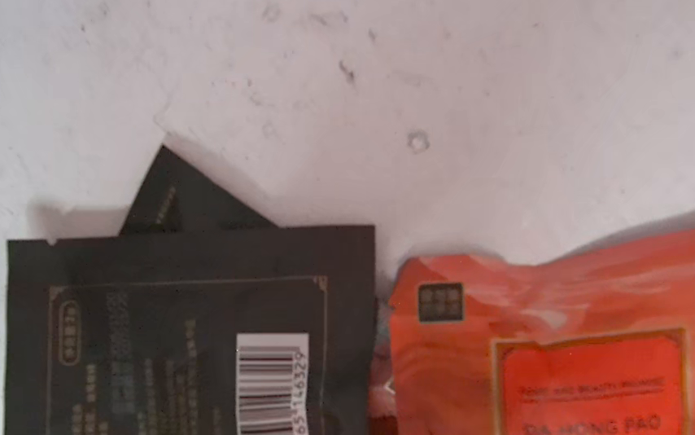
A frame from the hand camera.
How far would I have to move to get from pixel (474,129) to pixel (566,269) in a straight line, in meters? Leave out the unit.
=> 0.034
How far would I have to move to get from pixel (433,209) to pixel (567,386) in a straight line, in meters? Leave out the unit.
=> 0.045
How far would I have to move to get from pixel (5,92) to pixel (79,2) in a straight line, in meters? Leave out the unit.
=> 0.029
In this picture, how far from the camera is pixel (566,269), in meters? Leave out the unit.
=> 0.123
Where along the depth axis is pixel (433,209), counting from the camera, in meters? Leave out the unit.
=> 0.128
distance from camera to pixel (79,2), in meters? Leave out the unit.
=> 0.129
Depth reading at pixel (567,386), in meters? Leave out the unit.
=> 0.115
